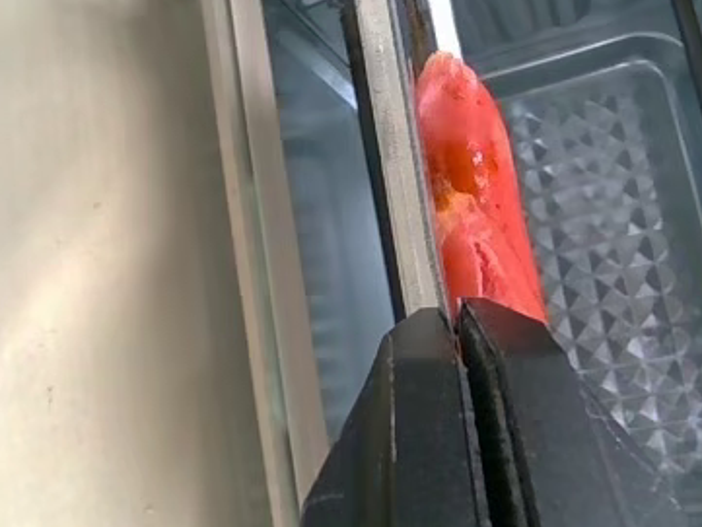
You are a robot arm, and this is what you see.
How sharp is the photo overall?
Somewhat soft and slightly blurry
The point at (475, 195) is how far from the camera? Round it.
0.12m.
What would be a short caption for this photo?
Gripper above a tray
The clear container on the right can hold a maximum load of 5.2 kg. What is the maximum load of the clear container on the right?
5.2 kg
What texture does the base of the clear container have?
It has a grid of small raised, pyramid-like facets.
